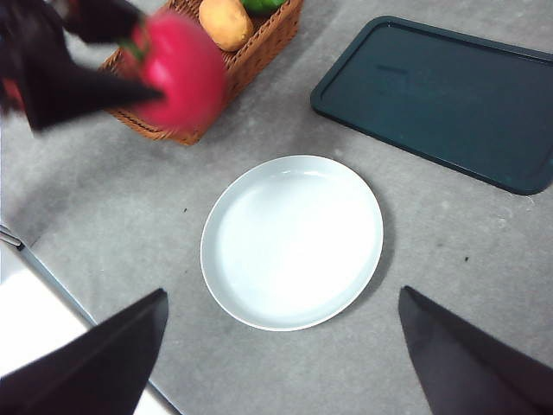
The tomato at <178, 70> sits 25.3 cm from the camera.
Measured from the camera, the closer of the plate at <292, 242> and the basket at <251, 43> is the plate.
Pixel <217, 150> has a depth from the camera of 48.5 cm.
